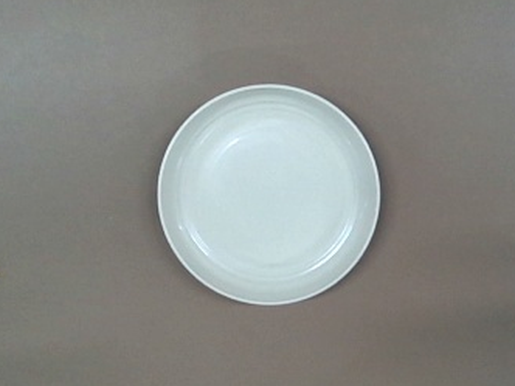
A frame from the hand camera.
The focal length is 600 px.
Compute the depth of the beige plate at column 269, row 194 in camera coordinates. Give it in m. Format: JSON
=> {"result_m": 0.558}
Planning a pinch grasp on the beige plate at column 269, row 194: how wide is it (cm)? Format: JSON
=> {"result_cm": 20.1}
